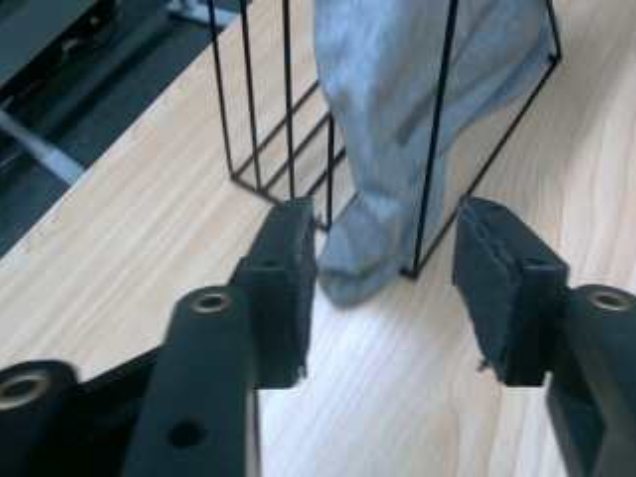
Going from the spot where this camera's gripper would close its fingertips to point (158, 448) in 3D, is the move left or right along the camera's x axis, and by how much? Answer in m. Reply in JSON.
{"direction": "left", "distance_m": 0.038}

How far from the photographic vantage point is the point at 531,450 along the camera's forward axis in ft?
0.615

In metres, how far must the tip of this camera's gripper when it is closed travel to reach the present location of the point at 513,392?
0.138

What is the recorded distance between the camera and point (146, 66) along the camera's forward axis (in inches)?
65.08

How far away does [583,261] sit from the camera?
0.718 ft

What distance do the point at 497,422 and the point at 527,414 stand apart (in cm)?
1.4

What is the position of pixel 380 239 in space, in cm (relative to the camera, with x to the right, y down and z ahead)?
(3.2, 0.1, 21.6)

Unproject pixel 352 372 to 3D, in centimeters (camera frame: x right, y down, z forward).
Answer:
(1.9, 7.2, 23.1)

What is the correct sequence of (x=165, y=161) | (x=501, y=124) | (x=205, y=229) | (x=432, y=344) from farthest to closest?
1. (x=165, y=161)
2. (x=205, y=229)
3. (x=501, y=124)
4. (x=432, y=344)

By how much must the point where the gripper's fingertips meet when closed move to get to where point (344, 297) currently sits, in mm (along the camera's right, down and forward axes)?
(-4, 31, 136)

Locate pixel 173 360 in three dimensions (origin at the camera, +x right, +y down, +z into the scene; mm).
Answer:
(-21, 18, 64)

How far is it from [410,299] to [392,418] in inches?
2.51

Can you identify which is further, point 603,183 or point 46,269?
point 46,269

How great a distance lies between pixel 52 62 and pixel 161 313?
1.955 metres

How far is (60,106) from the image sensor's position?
1688 mm

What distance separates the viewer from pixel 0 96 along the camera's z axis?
68.49 inches

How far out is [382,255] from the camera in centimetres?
22.3

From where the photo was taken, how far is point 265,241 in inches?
3.58

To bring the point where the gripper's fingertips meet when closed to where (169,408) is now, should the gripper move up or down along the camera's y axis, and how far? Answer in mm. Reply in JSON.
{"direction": "down", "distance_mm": 20}

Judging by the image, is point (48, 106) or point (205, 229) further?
point (48, 106)

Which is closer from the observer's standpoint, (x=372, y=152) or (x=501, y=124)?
(x=372, y=152)

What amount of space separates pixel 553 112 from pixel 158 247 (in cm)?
28.6

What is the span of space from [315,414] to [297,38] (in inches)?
12.46

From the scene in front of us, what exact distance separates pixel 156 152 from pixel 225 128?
3.90 inches

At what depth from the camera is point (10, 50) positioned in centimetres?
134.9

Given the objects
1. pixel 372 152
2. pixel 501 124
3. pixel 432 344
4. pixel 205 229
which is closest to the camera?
pixel 372 152

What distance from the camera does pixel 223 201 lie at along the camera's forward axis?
1.048 ft
